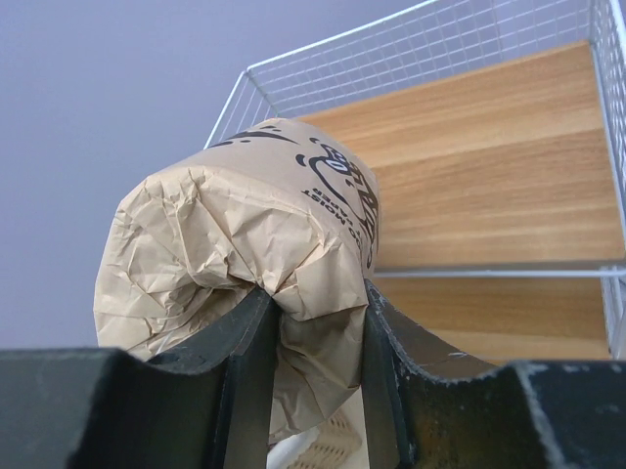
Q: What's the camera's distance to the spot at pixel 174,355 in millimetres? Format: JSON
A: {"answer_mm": 76}
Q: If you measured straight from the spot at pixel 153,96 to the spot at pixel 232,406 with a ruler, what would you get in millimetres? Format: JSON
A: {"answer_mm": 528}
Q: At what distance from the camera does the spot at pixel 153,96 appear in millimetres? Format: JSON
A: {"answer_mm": 503}
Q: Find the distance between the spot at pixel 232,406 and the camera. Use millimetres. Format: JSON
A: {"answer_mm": 69}
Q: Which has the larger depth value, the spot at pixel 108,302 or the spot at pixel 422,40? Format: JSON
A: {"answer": "spot at pixel 422,40"}
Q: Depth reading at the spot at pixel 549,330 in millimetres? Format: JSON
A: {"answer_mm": 344}
